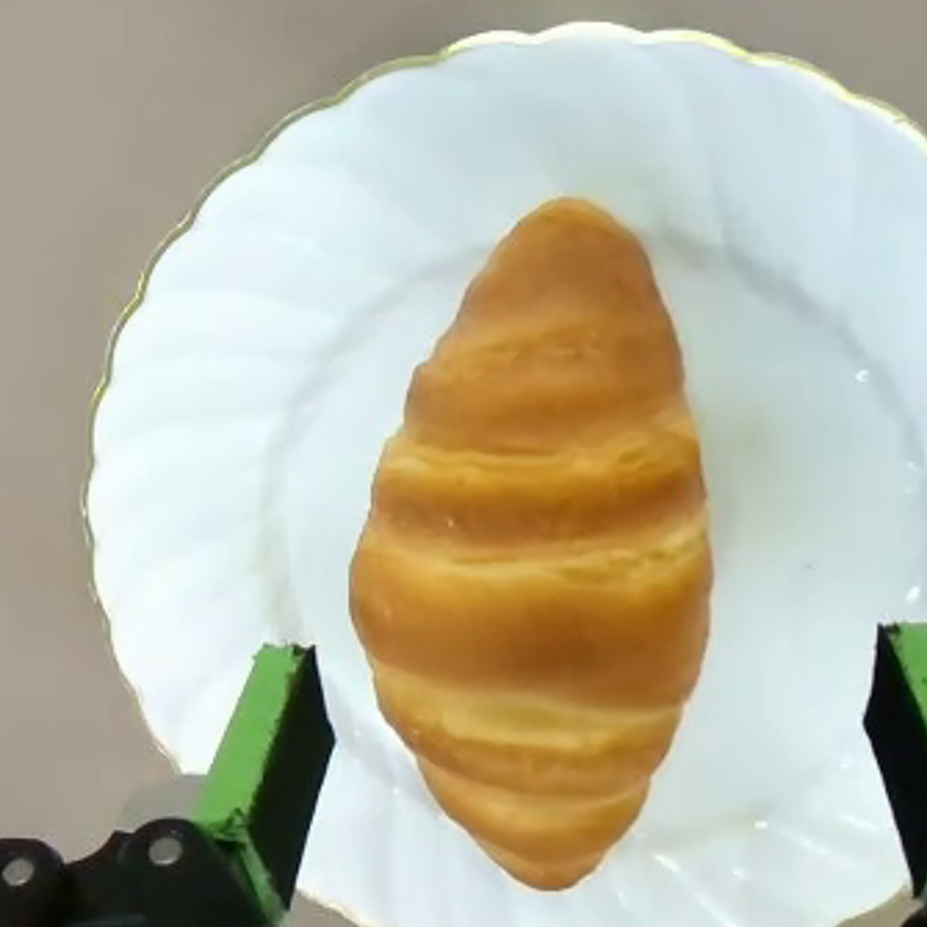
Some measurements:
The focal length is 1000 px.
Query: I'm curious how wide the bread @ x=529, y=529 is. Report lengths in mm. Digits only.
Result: 64
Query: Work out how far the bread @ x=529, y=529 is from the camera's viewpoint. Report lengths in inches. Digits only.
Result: 6.6
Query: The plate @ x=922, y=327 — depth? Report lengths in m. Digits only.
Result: 0.185
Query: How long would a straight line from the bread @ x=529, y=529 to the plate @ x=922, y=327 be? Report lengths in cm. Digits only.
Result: 8.6
